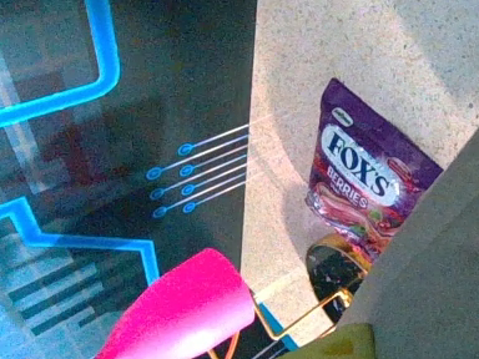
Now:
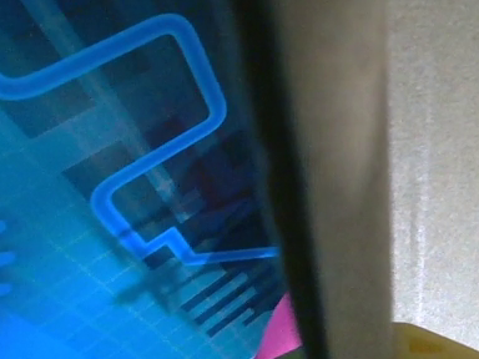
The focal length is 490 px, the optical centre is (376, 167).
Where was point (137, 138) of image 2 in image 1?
[5, 85]
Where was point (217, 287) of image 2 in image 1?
[58, 276]
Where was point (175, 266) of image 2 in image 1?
[13, 244]
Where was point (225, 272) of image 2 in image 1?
[71, 260]
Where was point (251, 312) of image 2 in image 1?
[91, 311]
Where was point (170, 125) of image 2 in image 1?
[49, 79]
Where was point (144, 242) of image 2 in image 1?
out of view
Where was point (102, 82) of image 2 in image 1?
out of view
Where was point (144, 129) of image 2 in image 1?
[16, 76]
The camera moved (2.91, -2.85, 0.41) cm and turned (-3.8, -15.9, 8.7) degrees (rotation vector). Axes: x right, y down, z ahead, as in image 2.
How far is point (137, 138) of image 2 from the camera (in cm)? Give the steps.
Same point in image 1: (5, 85)
Lens distortion: too large to triangulate
Estimated depth ≈ 42.9 cm
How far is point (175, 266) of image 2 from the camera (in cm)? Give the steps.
Same point in image 1: (13, 244)
Lens distortion: too large to triangulate
Estimated depth ≈ 55.3 cm
